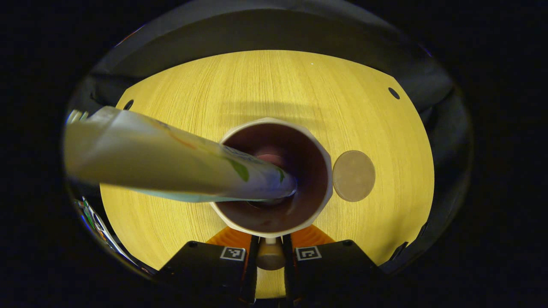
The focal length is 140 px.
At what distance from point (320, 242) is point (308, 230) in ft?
0.06

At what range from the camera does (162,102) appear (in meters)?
0.20

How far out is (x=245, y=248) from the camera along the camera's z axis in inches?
2.68

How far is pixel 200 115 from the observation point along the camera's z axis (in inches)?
8.33

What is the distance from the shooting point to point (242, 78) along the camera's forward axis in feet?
0.76

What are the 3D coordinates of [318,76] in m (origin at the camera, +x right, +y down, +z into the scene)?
(0.101, -0.204, 0.244)

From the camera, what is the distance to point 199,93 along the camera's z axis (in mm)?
217

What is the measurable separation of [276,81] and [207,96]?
14.0cm

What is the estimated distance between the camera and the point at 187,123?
7.96 inches

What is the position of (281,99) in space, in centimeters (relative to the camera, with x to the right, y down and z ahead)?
(1.6, -11.9, 22.9)

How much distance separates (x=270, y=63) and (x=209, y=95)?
15.7 centimetres

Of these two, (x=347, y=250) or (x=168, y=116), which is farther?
(x=168, y=116)

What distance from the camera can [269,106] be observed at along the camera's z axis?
22.5cm

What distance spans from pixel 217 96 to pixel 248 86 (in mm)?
63

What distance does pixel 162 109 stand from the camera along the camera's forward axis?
0.652ft

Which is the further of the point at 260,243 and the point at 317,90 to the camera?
the point at 317,90

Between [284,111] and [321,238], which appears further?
[284,111]

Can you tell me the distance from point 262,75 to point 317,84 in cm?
11.8

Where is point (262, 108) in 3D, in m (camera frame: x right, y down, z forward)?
(-0.019, -0.095, 0.223)

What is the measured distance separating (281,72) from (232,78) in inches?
4.09

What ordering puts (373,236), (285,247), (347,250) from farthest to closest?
(373,236) > (285,247) > (347,250)

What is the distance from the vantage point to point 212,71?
228 mm

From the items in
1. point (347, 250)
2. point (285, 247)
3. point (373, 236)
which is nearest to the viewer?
point (347, 250)
